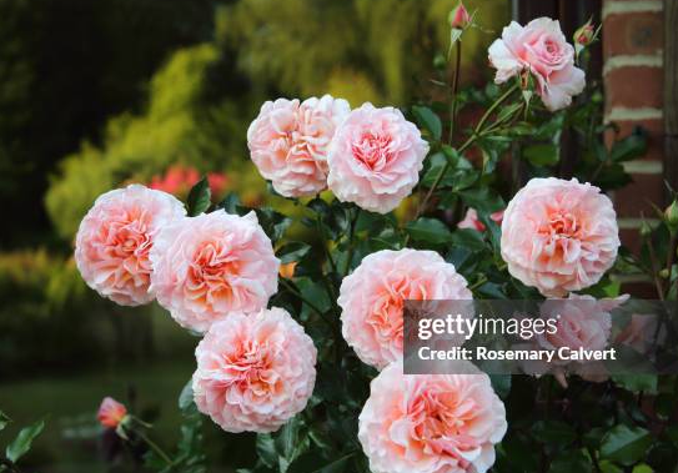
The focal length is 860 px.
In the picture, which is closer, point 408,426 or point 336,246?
point 408,426

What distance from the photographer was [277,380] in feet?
2.63

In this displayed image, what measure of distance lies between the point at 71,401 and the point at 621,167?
5.57 feet

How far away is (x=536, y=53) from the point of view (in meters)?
0.97

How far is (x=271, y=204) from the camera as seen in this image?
2305mm

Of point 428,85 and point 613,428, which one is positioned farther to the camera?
point 428,85

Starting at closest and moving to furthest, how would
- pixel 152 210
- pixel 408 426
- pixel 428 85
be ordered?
pixel 408 426
pixel 152 210
pixel 428 85

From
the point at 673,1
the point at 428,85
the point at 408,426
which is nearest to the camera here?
the point at 408,426

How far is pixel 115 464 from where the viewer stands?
1580 millimetres

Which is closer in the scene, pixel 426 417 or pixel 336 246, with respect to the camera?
pixel 426 417

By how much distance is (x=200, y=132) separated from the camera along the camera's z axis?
8.07ft

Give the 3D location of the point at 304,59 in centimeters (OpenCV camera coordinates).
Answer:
(-10, -50, 241)

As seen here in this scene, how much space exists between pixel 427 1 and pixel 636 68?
82cm

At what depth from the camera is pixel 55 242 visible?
2.44 metres

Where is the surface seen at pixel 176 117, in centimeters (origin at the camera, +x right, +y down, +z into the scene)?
(-47, -34, 247)

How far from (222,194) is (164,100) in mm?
332

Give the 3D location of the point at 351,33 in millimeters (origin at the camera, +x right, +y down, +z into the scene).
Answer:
(34, -562, 2379)

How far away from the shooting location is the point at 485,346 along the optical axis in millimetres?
892

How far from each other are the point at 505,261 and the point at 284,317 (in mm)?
256

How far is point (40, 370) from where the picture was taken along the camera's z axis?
2.44 metres

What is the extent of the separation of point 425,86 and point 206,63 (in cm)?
65

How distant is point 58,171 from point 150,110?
1.04ft

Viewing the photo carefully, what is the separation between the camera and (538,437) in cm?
109
